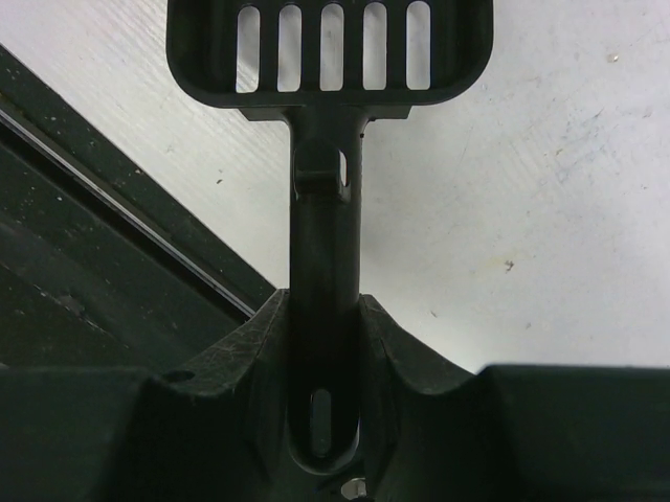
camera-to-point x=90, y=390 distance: 3.3 centimetres.
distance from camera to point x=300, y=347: 12.6 centimetres.
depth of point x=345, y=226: 12.2 centimetres.
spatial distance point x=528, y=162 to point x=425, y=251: 6.6 centimetres.
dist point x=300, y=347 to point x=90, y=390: 9.5 centimetres.
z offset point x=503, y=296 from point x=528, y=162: 3.7 centimetres.
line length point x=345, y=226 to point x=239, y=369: 5.7 centimetres.
